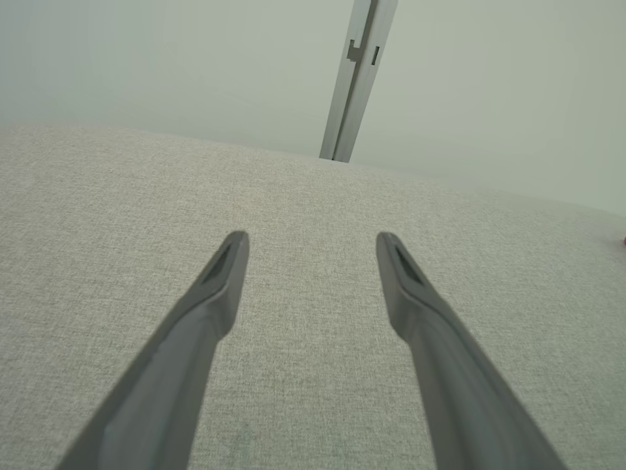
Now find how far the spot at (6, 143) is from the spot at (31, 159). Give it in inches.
2.4 in

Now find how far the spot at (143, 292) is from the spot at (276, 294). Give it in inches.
3.5 in

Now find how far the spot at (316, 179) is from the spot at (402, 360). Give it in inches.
9.1 in

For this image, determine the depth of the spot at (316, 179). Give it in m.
0.377 m

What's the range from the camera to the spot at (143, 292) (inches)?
8.0 in

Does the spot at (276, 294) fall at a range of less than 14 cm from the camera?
no

